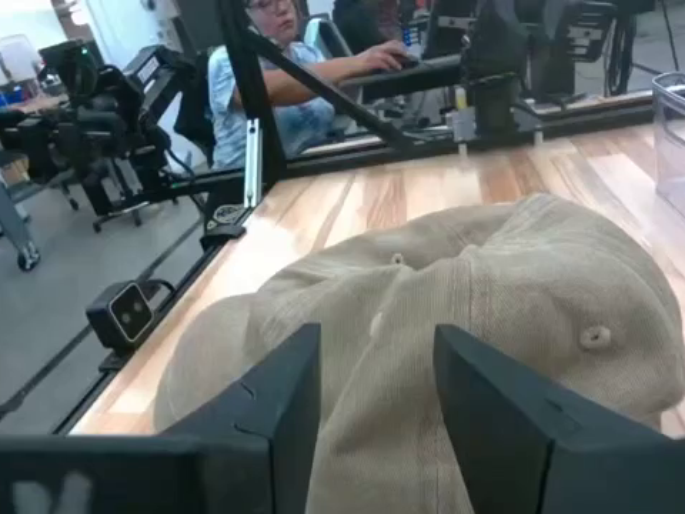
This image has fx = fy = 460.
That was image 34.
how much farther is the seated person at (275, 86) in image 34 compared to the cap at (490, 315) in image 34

Roughly 60.7 cm.

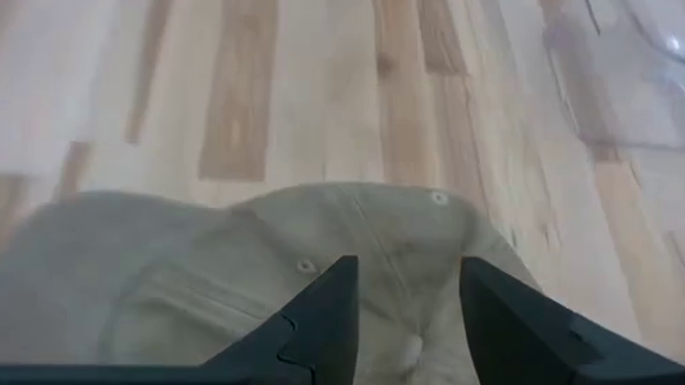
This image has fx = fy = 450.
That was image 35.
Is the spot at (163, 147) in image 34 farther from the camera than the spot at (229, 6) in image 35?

Yep.

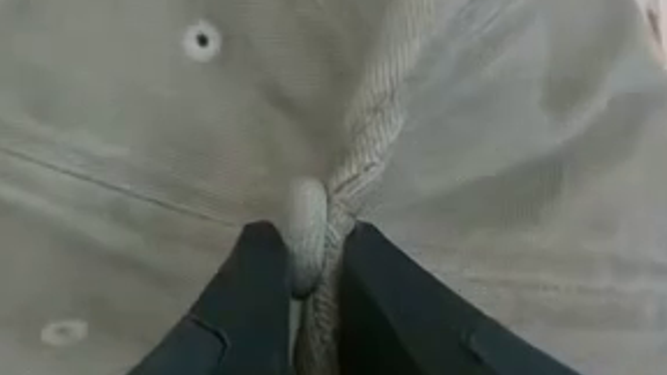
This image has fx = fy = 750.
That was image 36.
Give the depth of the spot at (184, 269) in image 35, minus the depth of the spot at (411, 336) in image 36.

10.8 cm.

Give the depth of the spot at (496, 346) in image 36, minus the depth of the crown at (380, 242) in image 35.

-11.8 cm.

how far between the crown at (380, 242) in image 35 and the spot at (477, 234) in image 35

Roughly 4.1 cm.

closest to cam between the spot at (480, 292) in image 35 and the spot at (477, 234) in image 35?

The spot at (480, 292) in image 35.

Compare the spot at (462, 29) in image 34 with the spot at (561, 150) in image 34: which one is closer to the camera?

The spot at (462, 29) in image 34.

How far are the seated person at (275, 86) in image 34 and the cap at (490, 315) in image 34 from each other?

Roughly 69.2 cm.

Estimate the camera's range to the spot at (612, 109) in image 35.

Roughly 39.7 cm.

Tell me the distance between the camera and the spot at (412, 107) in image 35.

Roughly 37.4 cm.

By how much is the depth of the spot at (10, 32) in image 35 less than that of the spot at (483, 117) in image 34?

31.6 cm.

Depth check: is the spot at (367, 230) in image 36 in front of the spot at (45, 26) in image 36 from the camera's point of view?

Yep.

